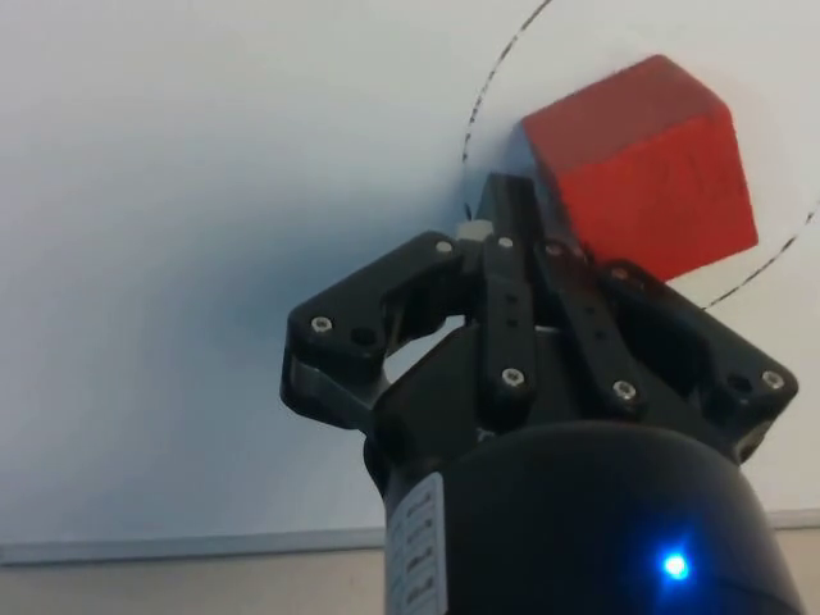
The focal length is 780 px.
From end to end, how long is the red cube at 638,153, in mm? 65 mm
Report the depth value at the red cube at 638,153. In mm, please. 200 mm
